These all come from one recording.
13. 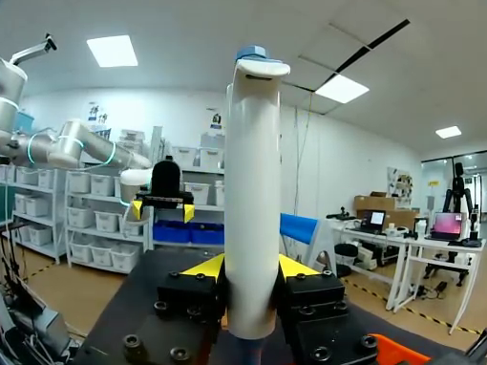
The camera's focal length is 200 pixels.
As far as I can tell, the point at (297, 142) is 3.1 meters from the camera.
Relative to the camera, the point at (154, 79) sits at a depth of 2.4 meters.
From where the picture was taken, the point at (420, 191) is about 4.1 meters away.
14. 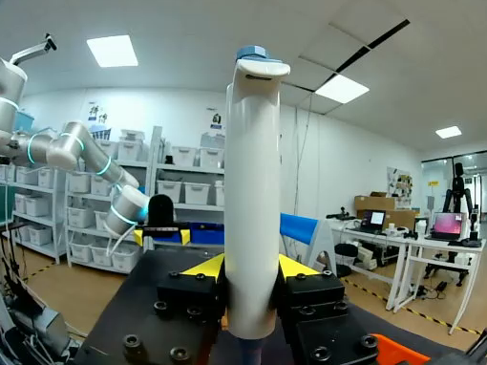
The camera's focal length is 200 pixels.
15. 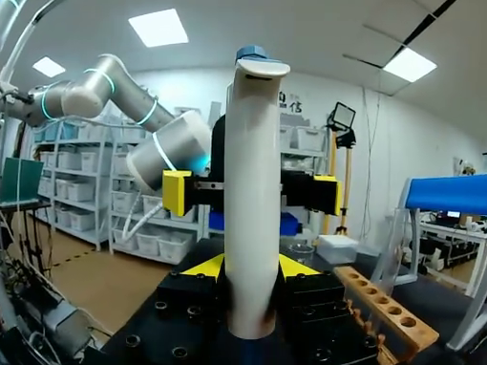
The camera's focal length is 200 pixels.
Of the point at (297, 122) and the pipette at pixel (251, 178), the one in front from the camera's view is the pipette at pixel (251, 178).
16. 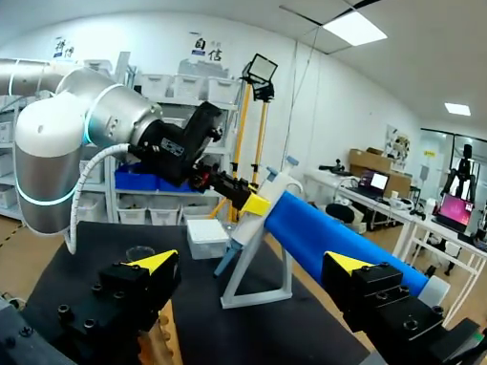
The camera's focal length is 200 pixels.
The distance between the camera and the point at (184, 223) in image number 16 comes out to 2.0 meters.
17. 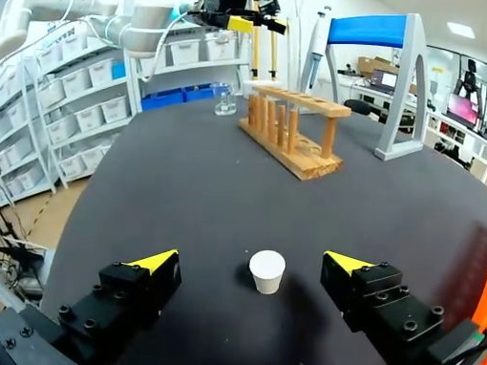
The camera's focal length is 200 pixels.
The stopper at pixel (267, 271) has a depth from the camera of 0.1 meters.
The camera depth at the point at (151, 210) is 0.2 meters.
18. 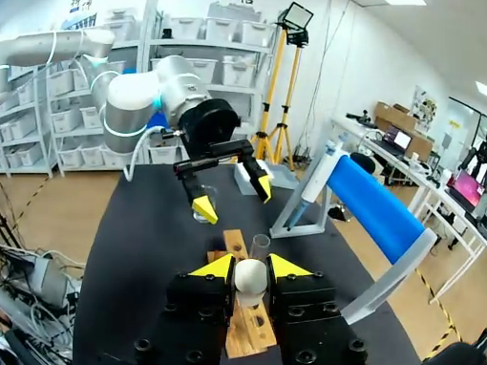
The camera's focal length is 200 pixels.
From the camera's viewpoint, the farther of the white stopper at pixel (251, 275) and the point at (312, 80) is the point at (312, 80).
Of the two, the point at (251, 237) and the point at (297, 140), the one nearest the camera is the point at (251, 237).
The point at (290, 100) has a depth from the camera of 2.0 meters.
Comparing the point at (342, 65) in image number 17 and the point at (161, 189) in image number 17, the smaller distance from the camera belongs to the point at (161, 189) in image number 17.
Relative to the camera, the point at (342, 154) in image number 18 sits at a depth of 0.3 meters.
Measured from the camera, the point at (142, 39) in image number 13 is 1.6 meters away.
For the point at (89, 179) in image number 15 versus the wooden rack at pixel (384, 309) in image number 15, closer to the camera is the wooden rack at pixel (384, 309) in image number 15.
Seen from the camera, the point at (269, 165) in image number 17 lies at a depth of 0.3 meters.
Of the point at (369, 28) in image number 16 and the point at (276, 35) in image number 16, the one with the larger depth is the point at (276, 35) in image number 16.
